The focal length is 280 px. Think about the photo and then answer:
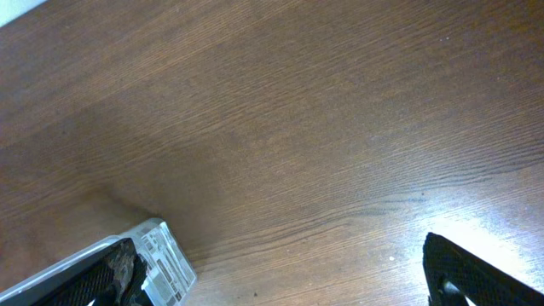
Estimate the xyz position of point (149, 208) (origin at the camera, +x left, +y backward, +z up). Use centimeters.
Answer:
(17.2, -38.6, -7.8)

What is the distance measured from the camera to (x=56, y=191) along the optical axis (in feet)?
1.319

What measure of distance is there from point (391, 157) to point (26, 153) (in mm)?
512

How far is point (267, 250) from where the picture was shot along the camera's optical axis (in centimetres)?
37.1

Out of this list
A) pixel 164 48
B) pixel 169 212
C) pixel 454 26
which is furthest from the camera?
pixel 169 212

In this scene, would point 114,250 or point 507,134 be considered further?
point 507,134

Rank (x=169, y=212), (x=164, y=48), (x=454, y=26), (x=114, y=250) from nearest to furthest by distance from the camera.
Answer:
(x=114, y=250), (x=454, y=26), (x=164, y=48), (x=169, y=212)

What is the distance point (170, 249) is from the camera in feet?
1.155

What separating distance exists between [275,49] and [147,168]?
0.233m

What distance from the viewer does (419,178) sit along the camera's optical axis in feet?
1.098

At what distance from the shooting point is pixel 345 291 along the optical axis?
0.365 m

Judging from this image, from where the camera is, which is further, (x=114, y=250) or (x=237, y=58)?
(x=237, y=58)

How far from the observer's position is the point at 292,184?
1.166 ft

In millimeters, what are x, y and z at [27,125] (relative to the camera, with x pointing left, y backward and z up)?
(355, -395, 40)

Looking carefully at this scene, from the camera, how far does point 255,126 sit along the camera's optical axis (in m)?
0.352

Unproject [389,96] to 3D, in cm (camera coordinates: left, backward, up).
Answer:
(-13.8, -32.7, 6.7)

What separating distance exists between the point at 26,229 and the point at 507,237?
2.185 feet

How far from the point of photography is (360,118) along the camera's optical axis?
334 mm

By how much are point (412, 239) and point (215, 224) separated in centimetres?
25.4

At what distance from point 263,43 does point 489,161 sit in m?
0.300

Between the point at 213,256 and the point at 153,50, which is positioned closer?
the point at 153,50

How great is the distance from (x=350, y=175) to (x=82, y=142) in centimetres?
37.2

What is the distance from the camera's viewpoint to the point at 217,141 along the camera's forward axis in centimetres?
36.0
